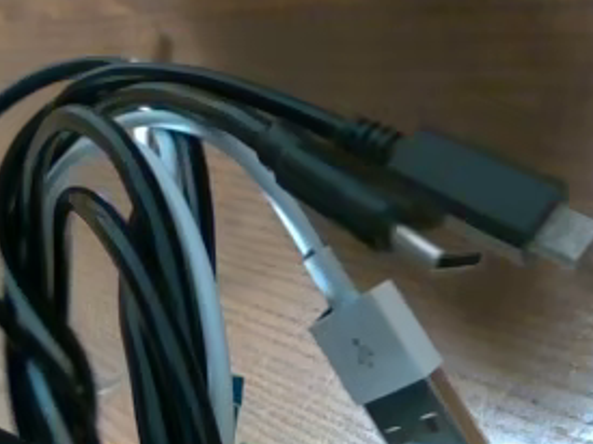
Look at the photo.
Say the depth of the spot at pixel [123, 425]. 11.0 in
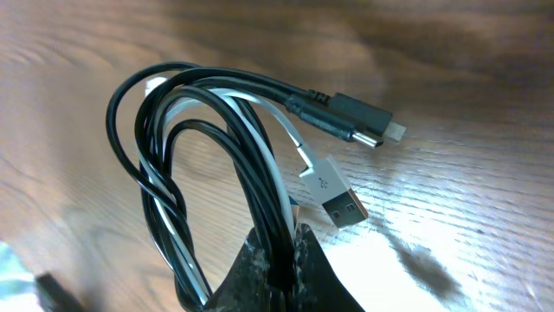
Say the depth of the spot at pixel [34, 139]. 16.8 in
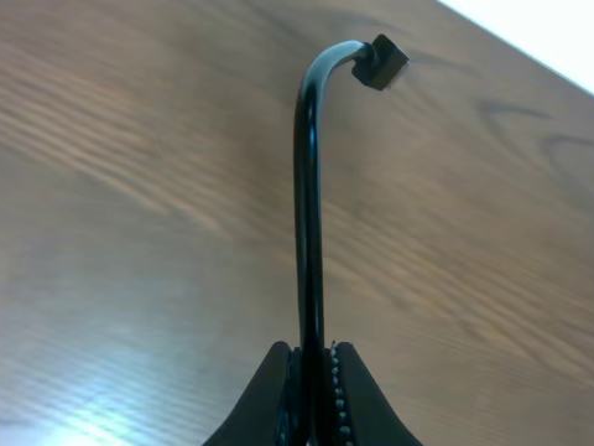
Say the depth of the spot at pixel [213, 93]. 14.9 in
